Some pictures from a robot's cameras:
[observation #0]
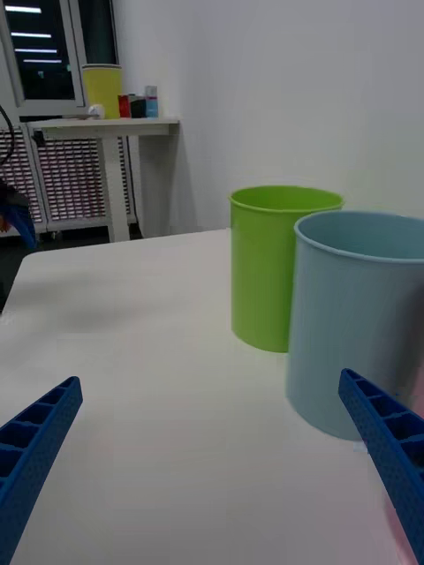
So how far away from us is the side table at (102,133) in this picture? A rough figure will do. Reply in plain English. 1518 mm.
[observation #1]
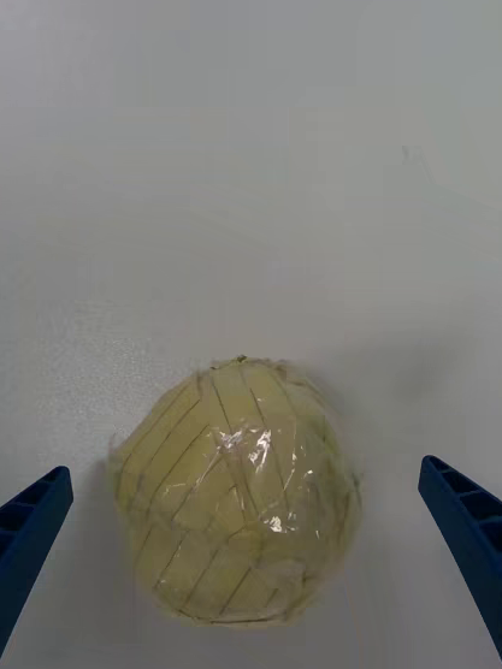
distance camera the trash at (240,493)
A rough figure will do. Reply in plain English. Its depth is about 100 mm.
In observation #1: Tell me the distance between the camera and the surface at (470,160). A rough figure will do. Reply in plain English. Depth: 189 mm.
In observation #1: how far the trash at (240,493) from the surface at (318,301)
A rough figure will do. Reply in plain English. The distance is about 91 mm.
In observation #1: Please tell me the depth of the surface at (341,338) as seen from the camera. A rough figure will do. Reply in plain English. That's 171 mm.
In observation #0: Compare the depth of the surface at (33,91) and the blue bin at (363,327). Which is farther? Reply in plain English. I think the surface at (33,91).
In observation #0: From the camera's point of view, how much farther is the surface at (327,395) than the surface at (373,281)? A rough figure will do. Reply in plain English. The gap is 78 mm.
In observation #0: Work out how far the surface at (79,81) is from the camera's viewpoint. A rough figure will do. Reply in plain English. The depth is 3285 mm.
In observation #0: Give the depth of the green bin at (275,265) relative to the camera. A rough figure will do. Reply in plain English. About 467 mm.
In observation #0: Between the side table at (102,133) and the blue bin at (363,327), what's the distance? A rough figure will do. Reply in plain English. It's about 1519 mm.
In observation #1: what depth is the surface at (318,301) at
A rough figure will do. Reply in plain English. I'd say 173 mm.
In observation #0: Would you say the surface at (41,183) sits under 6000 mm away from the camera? yes
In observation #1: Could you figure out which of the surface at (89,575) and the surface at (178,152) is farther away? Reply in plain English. The surface at (178,152) is more distant.
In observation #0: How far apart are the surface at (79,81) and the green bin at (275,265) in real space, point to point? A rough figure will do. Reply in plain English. I'd say 3661 mm.
